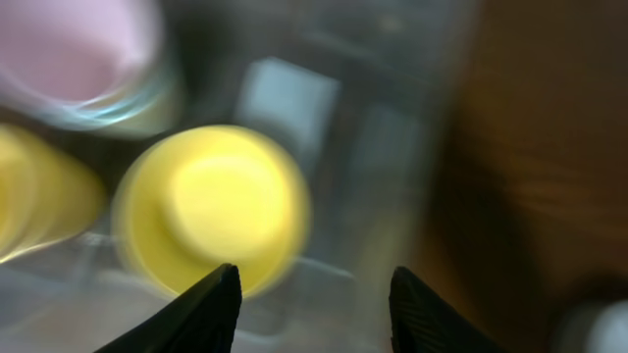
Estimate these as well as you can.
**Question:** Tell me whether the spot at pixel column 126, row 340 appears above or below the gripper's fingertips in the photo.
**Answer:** below

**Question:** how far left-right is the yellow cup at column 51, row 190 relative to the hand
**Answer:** 13.5 cm left

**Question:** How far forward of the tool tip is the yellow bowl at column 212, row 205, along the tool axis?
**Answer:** 15.5 cm

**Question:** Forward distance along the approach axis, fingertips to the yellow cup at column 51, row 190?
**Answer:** 7.3 cm

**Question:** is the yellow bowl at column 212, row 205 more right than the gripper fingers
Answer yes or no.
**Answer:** no

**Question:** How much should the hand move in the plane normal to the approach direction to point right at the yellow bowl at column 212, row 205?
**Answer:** 8.2 cm left / 6.0 cm down

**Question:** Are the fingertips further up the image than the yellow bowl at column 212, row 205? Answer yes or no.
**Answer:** no

